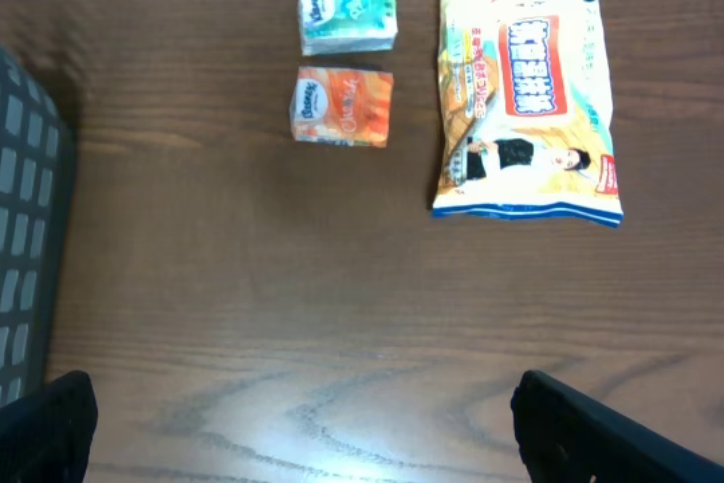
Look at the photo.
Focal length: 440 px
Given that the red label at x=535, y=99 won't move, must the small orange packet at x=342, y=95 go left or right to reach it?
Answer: right
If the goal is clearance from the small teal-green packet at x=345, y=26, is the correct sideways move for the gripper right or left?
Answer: left
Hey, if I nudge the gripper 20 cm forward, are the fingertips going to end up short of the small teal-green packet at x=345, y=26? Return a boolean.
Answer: true
